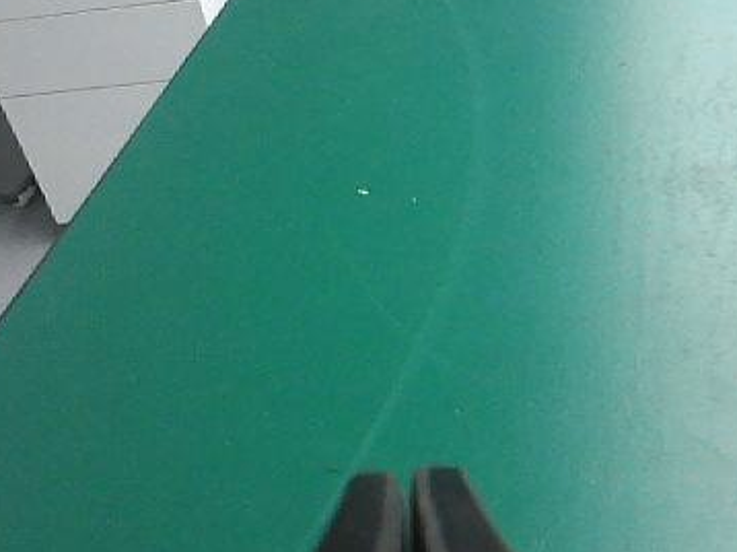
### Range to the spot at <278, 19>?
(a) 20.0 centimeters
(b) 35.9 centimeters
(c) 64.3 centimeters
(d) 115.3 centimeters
(c) 64.3 centimeters

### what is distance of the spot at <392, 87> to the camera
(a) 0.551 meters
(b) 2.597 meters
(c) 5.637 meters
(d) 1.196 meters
(a) 0.551 meters

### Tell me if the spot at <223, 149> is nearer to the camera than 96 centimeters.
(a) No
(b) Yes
(b) Yes

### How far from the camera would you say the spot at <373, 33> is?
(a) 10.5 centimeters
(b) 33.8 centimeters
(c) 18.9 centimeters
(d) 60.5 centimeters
(d) 60.5 centimeters

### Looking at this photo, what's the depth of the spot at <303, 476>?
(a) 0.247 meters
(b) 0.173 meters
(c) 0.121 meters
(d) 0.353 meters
(d) 0.353 meters

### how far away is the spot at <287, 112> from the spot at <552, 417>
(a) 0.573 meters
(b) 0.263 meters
(b) 0.263 meters

